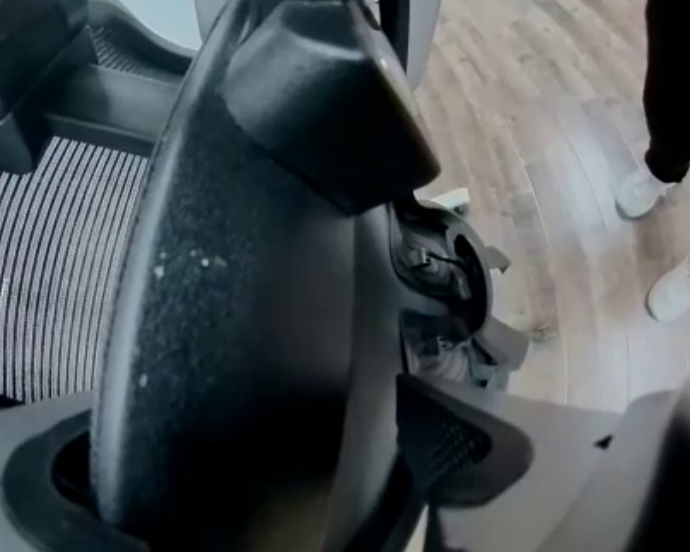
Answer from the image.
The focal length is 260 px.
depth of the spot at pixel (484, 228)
0.932 meters
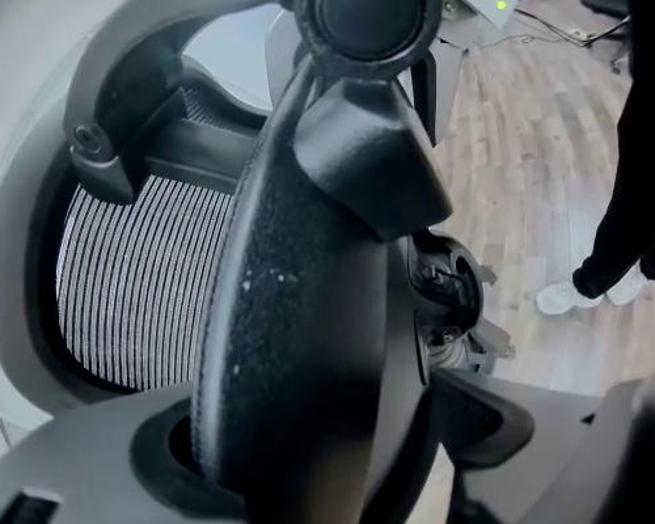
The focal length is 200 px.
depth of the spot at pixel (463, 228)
0.908 meters
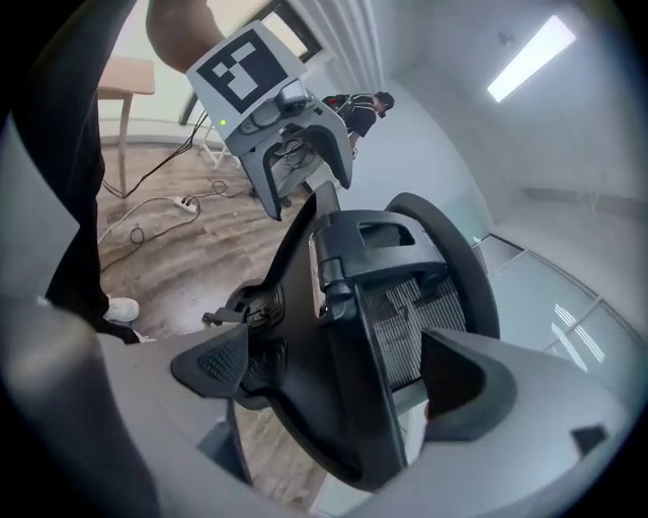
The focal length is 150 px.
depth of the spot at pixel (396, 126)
1.709 meters
